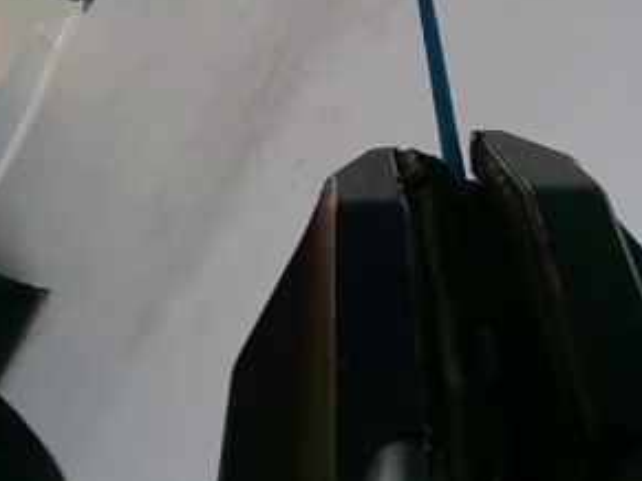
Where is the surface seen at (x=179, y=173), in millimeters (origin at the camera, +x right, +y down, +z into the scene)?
(-143, -70, 872)

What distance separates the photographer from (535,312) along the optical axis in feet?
0.213

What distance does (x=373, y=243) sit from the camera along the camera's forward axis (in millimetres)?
70

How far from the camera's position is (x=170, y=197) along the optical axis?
885 mm

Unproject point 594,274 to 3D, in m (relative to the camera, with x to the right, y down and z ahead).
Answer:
(0.021, 0.002, 0.065)

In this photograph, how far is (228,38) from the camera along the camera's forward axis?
802mm

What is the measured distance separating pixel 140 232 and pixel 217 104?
0.167m

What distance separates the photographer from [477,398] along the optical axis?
0.067m

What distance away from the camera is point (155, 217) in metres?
0.896

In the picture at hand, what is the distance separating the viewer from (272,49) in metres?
0.806

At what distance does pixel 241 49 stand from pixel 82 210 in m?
0.243

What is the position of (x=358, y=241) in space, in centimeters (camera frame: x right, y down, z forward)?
(0.3, 0.0, 7.0)

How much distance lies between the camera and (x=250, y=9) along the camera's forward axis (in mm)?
788

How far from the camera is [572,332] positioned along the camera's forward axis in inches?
2.44

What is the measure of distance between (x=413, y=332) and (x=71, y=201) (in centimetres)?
86.6
